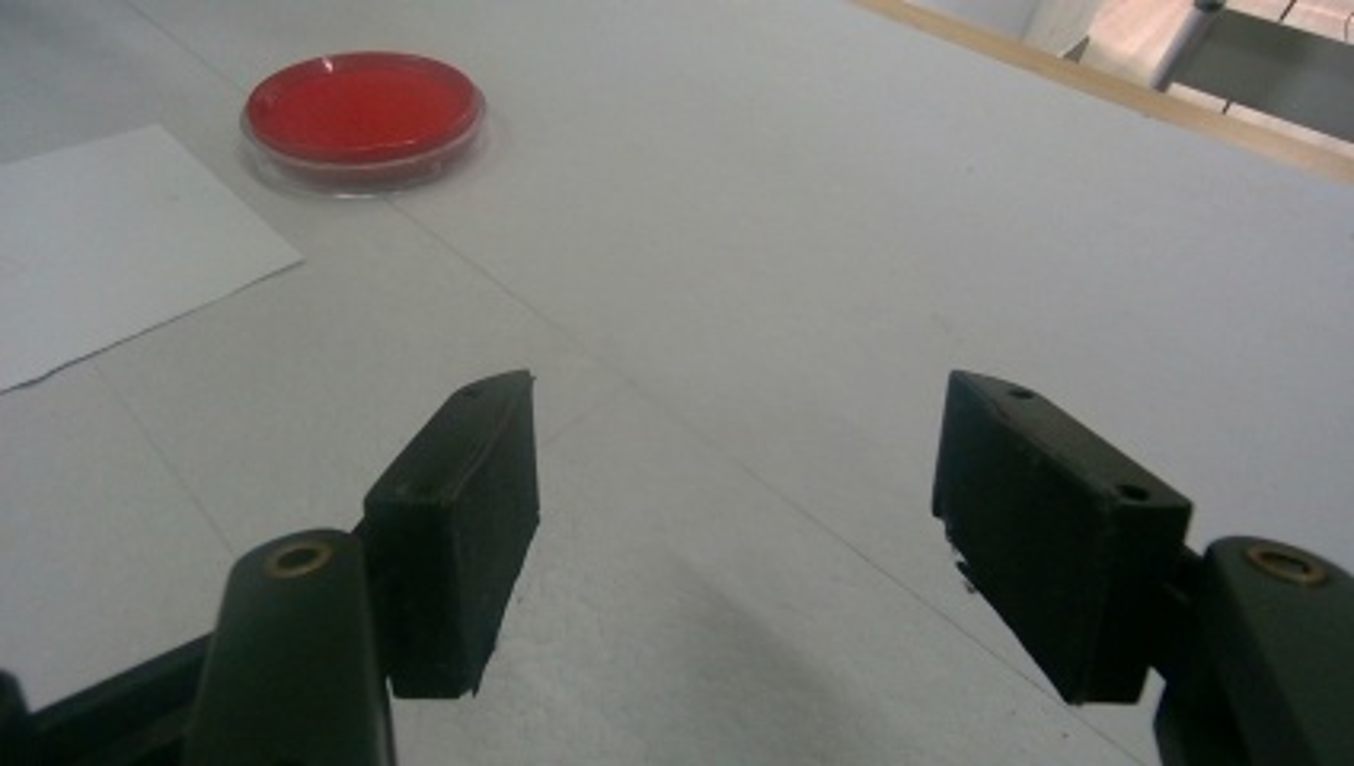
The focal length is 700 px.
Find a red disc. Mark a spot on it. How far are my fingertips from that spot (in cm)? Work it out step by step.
Where the fingertips would meet: at (730, 422), depth ≈ 11.2 cm
Red disc: at (349, 106), depth ≈ 24.1 cm
Forward = object depth - fingertip depth = 24.1 - 11.2 = 12.9 cm
Right of the fingertips ≈ -12.2 cm
Down from the fingertips ≈ -10.3 cm
Total distance = √(forward² + right² + down²) = √(12.9² + (-12.2)² + (-10.3)²) = 20.5 cm
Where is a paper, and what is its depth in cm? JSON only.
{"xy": [132, 240], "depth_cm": 20.1}
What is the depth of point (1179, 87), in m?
1.37
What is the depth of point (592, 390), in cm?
17.8
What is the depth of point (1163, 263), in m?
0.24
